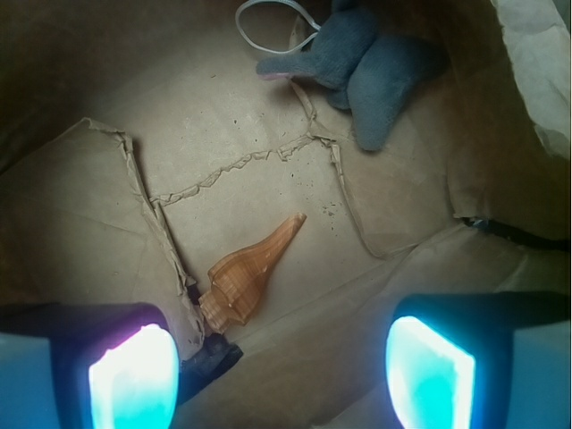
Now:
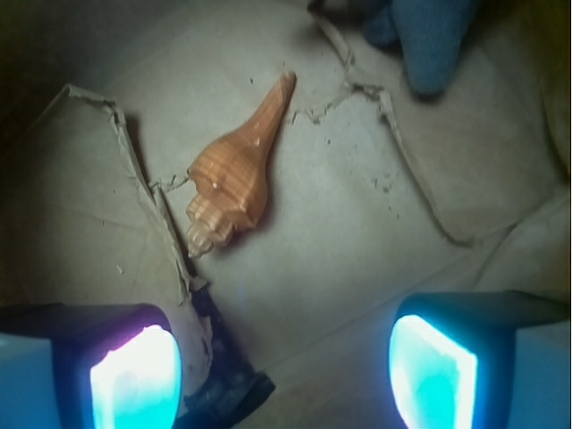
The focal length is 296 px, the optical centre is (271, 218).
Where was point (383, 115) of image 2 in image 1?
[333, 163]
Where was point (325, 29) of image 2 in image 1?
[297, 91]
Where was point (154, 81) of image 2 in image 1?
[153, 111]
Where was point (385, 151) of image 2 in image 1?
[332, 187]
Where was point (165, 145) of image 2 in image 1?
[163, 167]
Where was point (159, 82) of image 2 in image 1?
[158, 112]
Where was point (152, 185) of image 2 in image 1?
[152, 200]
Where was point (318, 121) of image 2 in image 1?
[286, 160]
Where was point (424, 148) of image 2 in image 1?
[359, 188]
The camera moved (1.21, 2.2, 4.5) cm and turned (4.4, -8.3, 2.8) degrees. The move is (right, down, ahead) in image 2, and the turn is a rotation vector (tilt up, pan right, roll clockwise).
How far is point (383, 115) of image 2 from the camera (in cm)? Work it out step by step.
In image 1: (333, 163)
Lens distortion: small
Without the rotation = (333, 163) rotated by (-4.4, 8.3, -2.8) degrees = (376, 180)
Disparity in y = 180 - 115 = 65 px
Pixels from centre = 180 - 218 = -38 px
Depth = (focal length · move down - pixels from centre · move ahead) / disparity = (296 · 2.2 - (-38) · 4.5) / 65 = (651.2 - (-171)) / 65 = 822.2 / 65 = 12.6 cm
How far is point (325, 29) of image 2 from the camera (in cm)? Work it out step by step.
In image 1: (297, 91)
Lens distortion: too large to triangulate
Estimated depth ≈ 13.1 cm
